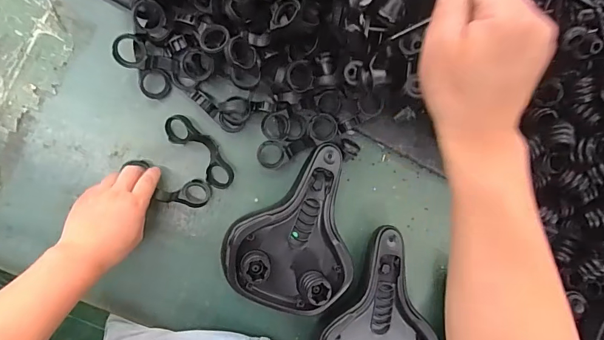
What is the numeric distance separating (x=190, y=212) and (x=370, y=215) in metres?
0.288

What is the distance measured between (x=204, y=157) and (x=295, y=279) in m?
0.228

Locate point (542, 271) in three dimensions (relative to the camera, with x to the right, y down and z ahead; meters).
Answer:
(0.177, 0.075, 0.286)

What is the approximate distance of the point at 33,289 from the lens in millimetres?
377

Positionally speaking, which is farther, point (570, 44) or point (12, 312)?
point (570, 44)

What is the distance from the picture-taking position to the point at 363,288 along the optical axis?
0.590 m

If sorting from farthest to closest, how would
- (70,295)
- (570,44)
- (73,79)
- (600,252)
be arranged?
1. (600,252)
2. (73,79)
3. (570,44)
4. (70,295)

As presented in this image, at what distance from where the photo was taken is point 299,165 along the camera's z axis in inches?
23.72

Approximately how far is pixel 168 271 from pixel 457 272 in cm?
42.7

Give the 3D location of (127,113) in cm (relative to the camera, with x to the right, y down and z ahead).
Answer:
(-25.3, -8.1, 56.4)

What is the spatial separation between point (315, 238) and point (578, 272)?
0.456 m

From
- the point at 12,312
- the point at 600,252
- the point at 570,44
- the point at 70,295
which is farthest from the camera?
the point at 600,252

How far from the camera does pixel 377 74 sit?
0.442m

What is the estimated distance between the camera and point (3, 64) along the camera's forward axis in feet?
1.756

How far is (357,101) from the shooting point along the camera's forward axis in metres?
0.599

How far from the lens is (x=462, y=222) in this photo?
30.1 centimetres

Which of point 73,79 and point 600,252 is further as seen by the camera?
point 600,252

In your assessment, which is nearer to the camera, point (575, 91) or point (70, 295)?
point (70, 295)

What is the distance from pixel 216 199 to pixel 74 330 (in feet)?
3.507

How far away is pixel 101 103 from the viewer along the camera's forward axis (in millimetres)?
559

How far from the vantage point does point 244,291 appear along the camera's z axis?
0.549 m

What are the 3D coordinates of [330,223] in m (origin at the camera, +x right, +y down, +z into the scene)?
(0.041, 0.078, 0.565)
